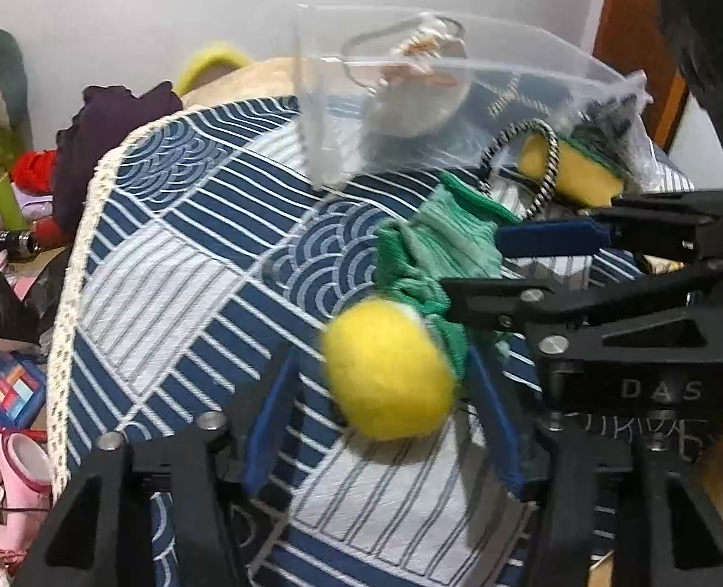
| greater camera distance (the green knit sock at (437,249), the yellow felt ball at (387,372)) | the green knit sock |
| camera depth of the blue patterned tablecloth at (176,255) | 0.17 metres |
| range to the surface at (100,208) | 0.18 metres |
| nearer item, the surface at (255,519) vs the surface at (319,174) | the surface at (255,519) |
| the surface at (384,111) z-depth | 0.17 metres |
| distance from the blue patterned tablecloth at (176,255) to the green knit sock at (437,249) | 0.13 metres |
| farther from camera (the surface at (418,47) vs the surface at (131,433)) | the surface at (418,47) |
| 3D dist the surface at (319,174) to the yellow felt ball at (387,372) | 0.13 metres |
